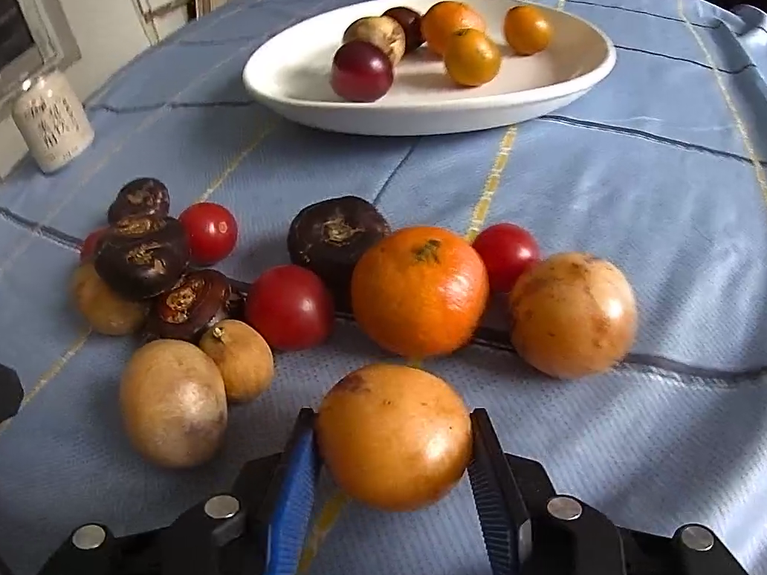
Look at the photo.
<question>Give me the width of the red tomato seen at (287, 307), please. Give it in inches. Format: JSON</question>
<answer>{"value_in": 1.3}</answer>
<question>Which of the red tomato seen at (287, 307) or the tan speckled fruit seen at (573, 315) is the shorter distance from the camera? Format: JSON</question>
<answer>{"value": "tan speckled fruit"}</answer>
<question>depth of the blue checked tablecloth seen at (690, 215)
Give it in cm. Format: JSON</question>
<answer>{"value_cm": 19.0}</answer>
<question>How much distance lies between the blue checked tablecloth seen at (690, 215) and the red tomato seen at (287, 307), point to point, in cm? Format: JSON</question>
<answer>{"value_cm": 19.2}</answer>
